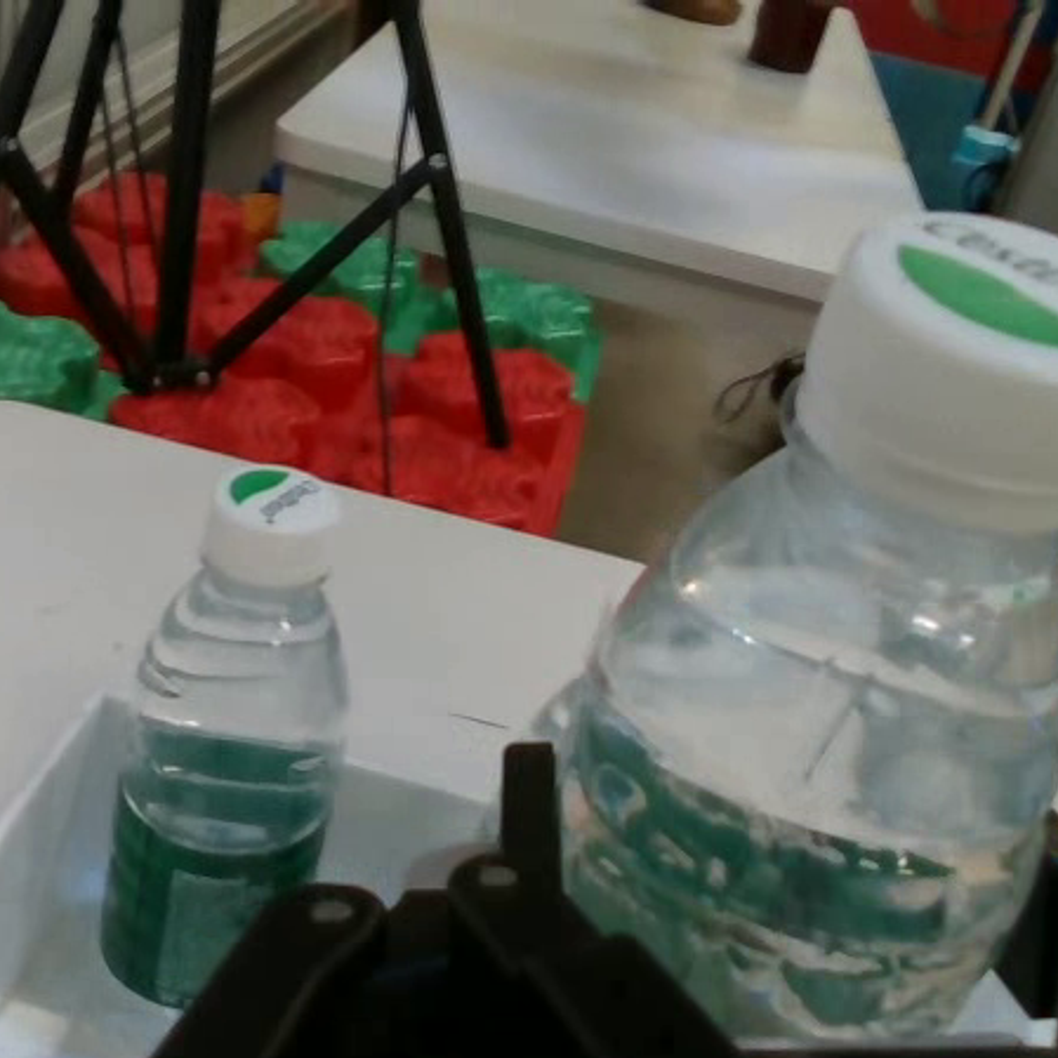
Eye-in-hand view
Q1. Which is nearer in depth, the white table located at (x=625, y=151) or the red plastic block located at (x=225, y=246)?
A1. the red plastic block

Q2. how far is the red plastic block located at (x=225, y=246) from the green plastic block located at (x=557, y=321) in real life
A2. ~0.262 m

